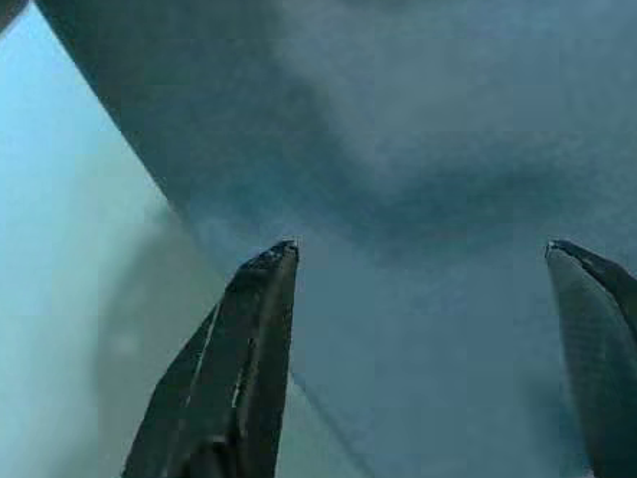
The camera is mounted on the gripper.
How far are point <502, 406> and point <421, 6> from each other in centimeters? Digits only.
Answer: 18.2
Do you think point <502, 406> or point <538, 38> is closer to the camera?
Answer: point <538, 38>
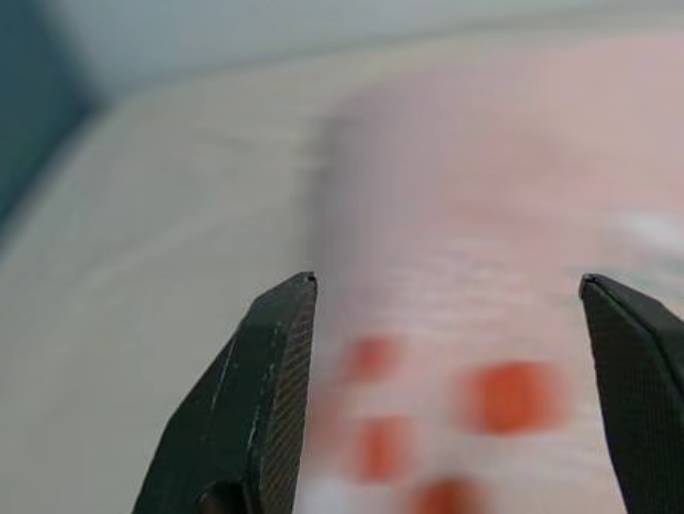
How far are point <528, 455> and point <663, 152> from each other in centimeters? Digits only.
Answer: 16.8
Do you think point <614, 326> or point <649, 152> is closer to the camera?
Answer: point <614, 326>
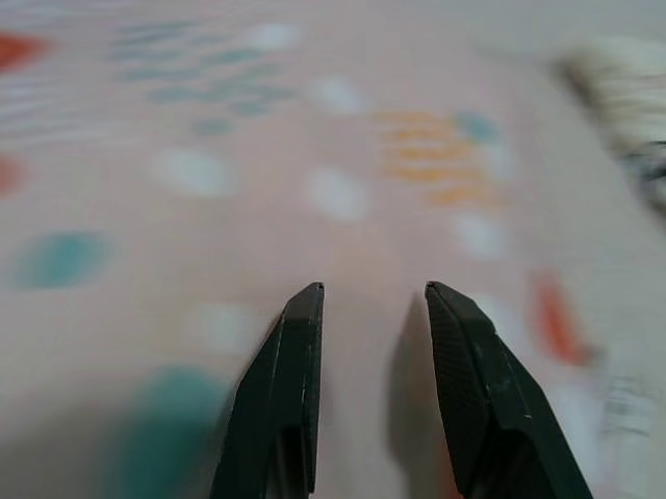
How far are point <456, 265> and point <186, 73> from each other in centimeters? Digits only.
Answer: 11.3
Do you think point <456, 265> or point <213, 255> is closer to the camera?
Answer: point <213, 255>
